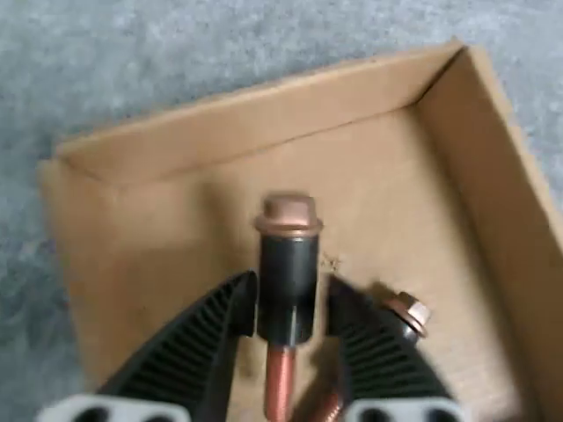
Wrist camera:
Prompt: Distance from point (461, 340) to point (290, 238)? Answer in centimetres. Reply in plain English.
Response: ~9.7 centimetres

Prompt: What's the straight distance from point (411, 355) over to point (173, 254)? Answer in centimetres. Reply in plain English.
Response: Roughly 10.6 centimetres.

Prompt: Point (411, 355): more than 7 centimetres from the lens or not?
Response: yes

